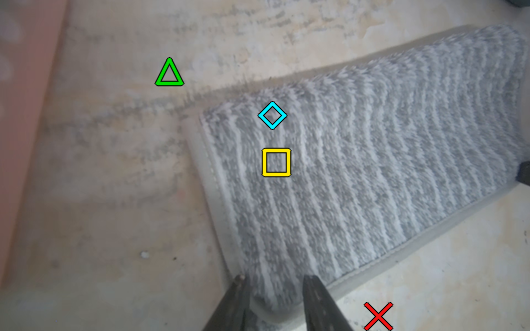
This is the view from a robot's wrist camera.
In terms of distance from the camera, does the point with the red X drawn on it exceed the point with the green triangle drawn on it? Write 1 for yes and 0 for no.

1

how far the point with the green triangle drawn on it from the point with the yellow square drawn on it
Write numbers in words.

Three inches.

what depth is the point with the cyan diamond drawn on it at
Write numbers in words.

Four inches.

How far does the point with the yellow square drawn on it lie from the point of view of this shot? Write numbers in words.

Four inches.

